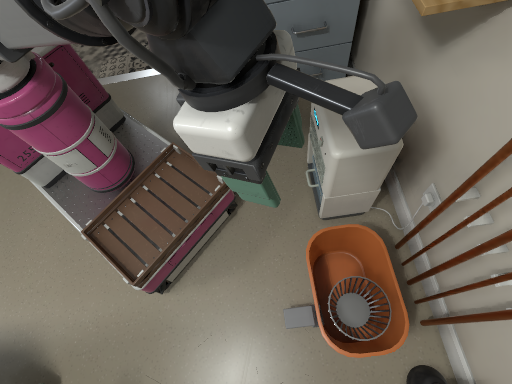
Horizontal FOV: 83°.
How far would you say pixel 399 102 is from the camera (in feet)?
0.46

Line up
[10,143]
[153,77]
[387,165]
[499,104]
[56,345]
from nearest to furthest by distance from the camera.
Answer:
[499,104]
[387,165]
[10,143]
[56,345]
[153,77]

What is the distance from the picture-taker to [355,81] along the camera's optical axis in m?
0.97

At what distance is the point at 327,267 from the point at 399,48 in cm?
90.5

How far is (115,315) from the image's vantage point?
4.139 ft

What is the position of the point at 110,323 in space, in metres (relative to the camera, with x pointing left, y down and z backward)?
(0.629, 0.568, -1.249)

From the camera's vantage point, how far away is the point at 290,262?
1.27 meters

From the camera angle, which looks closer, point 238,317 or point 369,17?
point 238,317

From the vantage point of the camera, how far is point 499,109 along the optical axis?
2.202ft

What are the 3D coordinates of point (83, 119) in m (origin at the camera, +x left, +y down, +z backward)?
(0.573, -0.241, -0.960)

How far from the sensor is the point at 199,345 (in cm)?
116.7

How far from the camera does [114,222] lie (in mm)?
1164

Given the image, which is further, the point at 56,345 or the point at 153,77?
the point at 153,77

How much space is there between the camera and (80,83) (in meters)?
1.16

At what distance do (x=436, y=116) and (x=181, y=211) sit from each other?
954mm

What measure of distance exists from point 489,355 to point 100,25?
1.17 m

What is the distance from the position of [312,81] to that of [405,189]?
1214mm

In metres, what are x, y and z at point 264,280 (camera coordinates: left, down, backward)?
(-0.037, 0.382, -1.248)

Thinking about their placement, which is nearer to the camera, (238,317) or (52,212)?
(238,317)

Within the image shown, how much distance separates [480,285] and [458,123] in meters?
0.44

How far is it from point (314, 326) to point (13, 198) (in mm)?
1726

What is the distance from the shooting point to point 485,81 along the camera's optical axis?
2.295 feet

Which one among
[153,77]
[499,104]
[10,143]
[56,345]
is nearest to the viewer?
[499,104]
